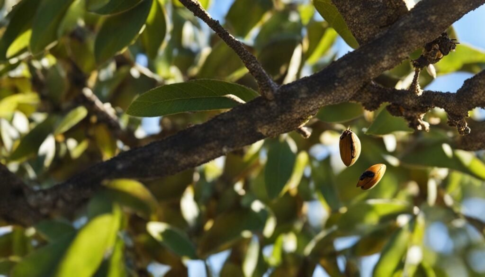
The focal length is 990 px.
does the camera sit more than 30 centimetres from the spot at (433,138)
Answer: Yes
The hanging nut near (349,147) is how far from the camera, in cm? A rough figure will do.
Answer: 58 centimetres
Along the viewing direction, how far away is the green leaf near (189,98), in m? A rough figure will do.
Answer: 0.59 metres
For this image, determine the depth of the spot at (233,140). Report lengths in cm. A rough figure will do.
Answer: 61 centimetres
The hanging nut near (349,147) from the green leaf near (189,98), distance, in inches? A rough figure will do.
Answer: 4 inches
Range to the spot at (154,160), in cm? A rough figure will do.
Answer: 65 centimetres
